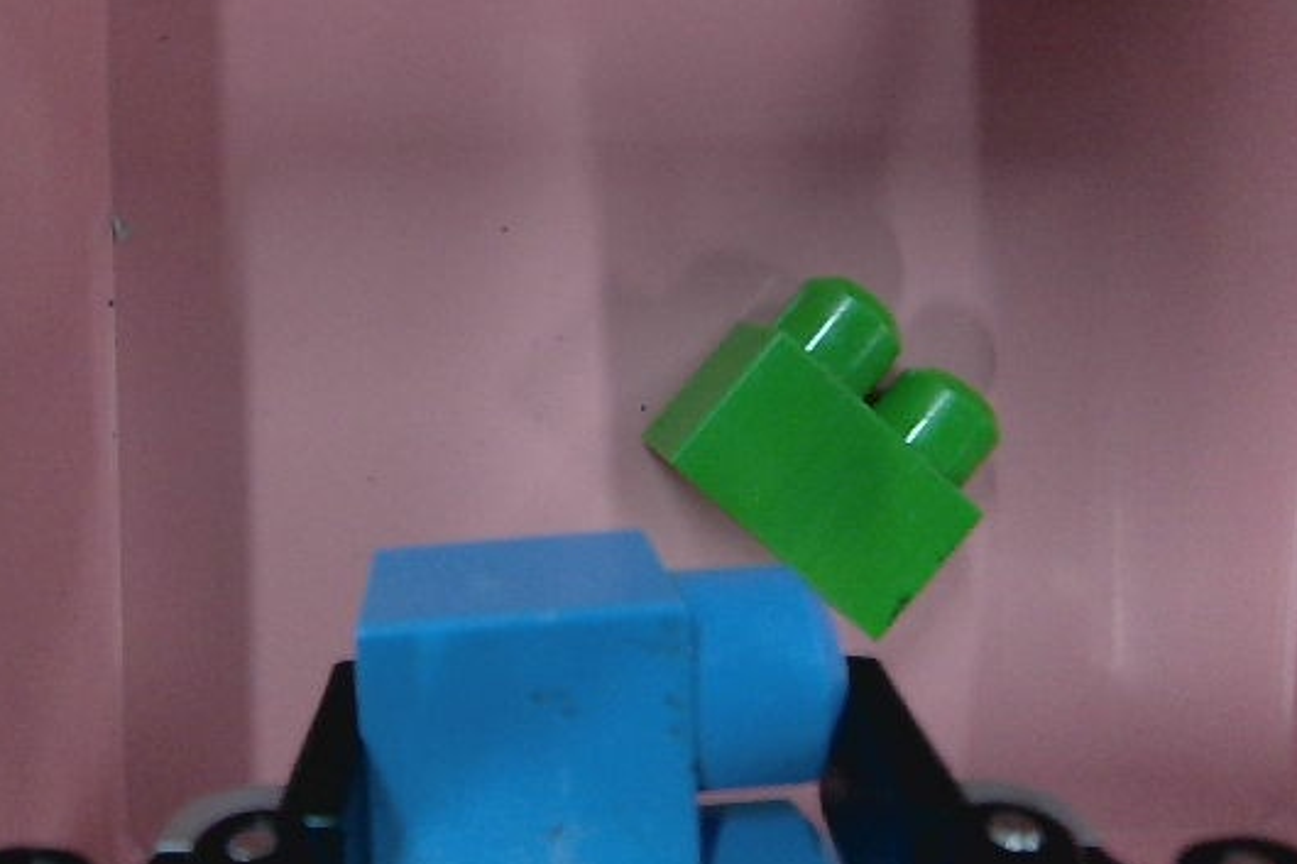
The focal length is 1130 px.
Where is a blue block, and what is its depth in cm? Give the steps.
Position in the image: (520, 666)
Endpoints: (361, 714), (694, 706)
Size in pixels = √((694 - 361)² + (714 - 706)²) = 333 px
True size ≈ 3.7 cm
Distance = focal length × true size / size in pixels = 1130 × 3.7 / 333 = 12.6 cm
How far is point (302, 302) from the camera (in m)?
0.276
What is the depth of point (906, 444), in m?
0.254
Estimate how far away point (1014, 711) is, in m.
0.295
